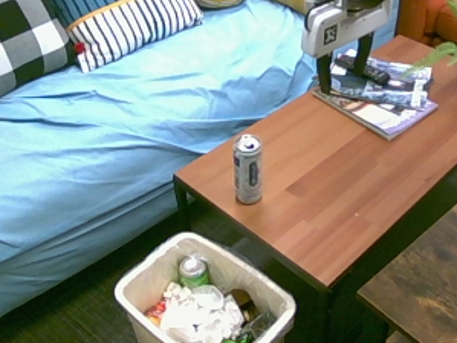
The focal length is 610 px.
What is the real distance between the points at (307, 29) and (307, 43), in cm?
2.5
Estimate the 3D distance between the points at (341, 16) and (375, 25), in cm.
10.5
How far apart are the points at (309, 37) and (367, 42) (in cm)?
15.8
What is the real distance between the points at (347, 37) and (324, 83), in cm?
9.6
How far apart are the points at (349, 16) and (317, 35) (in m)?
0.08
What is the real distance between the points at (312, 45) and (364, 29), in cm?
12.6
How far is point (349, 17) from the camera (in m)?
1.03
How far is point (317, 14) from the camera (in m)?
0.99
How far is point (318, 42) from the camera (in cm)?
99.9
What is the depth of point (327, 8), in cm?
100.0
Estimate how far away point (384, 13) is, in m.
1.10
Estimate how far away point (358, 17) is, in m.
1.05
